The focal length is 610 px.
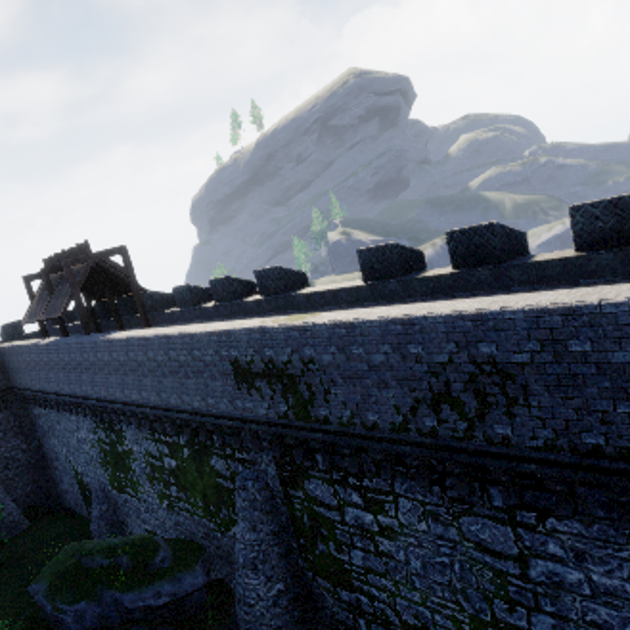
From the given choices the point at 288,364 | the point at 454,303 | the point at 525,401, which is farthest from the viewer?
the point at 288,364

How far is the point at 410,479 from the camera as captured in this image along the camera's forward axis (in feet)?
44.6

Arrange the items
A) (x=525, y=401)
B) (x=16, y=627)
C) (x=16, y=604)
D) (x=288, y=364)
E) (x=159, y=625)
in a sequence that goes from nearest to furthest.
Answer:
(x=525, y=401) < (x=288, y=364) < (x=159, y=625) < (x=16, y=627) < (x=16, y=604)

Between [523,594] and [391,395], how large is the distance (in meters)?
4.71

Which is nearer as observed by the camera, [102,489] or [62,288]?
[62,288]

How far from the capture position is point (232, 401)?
1707 centimetres

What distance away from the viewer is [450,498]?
1290 centimetres

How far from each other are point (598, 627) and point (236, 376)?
984cm

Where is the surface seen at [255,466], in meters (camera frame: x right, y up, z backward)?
(-1.84, -4.65, -18.14)

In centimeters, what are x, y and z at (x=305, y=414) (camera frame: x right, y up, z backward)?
(-28, -248, -1482)

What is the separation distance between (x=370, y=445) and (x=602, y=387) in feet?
17.4

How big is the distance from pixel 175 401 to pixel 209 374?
2.83 m

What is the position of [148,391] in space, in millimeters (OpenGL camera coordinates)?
(-5931, -2755, -20951)

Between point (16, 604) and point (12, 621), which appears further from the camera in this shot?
point (16, 604)

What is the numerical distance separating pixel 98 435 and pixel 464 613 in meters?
19.6

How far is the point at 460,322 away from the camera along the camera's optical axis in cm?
1099

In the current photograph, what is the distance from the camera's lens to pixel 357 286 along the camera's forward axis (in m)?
18.1

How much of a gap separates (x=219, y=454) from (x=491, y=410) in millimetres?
10964

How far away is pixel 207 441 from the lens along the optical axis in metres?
19.9

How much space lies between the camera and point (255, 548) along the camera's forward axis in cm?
1766

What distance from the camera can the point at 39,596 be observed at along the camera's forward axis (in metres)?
20.2

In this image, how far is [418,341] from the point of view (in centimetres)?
1175

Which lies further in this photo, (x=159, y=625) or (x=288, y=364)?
(x=159, y=625)
